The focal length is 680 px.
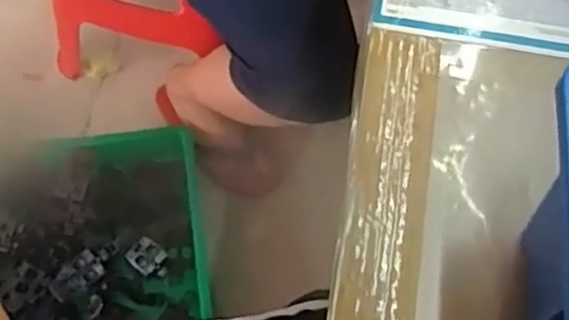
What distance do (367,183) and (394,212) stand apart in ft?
0.067

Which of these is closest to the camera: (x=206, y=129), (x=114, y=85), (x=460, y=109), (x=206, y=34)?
(x=460, y=109)

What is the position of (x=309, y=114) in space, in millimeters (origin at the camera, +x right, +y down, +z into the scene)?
(27, -49, 726)

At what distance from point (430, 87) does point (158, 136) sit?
2.552ft

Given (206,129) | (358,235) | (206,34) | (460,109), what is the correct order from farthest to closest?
(206,129) → (206,34) → (460,109) → (358,235)

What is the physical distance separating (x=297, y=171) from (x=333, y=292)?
2.569 ft

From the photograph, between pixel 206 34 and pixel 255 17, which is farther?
pixel 206 34

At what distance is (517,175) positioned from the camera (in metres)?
0.352

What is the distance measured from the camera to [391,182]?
1.147 feet

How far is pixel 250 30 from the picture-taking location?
28.10 inches

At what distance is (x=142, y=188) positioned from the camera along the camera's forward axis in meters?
1.097

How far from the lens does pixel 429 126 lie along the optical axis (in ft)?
1.209

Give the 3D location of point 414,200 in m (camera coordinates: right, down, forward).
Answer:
(0.067, 0.020, 0.349)

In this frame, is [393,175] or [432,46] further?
[432,46]

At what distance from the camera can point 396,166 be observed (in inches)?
13.96

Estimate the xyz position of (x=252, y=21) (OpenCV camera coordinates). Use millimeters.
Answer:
(-34, -148, 714)

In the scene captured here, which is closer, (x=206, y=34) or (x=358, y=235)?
(x=358, y=235)

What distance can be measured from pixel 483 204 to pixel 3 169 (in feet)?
2.924

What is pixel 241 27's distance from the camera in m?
0.714

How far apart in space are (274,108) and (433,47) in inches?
14.23

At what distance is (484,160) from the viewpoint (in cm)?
35.8

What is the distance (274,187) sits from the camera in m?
1.115

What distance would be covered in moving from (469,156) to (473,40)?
75 millimetres
